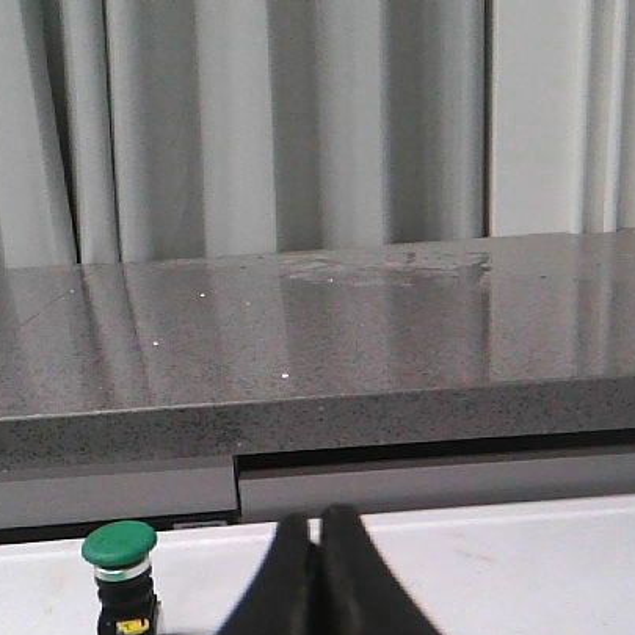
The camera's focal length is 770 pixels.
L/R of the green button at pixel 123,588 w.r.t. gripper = left
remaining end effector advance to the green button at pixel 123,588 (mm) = 232
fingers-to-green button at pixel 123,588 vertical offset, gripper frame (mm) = down 179
